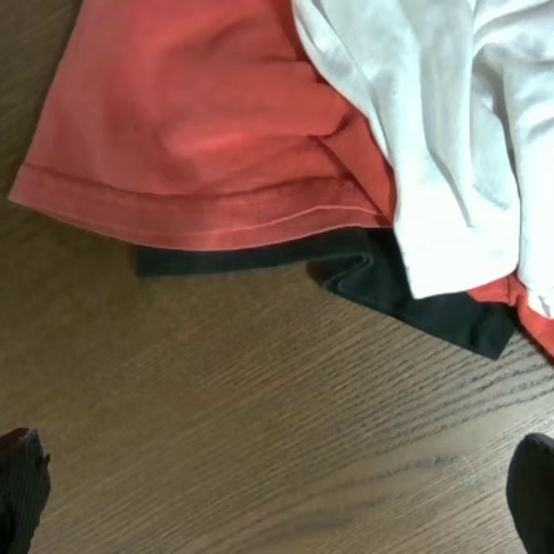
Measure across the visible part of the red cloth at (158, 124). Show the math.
True size ≈ 12.9 cm
Edges: (39, 124), (365, 124)
Size in the image = 365 - 39 = 326 px
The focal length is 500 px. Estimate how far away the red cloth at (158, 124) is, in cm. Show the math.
Distance from the camera = focal length * true size / size in the image = 500 * 12.9 / 326 = 19.8 cm
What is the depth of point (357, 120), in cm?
18.2
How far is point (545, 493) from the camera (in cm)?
8.3
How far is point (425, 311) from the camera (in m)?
0.201
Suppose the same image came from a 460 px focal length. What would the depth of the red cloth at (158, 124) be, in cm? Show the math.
Distance from the camera = focal length * true size / size in the image = 460 * 12.9 / 326 = 18.2 cm
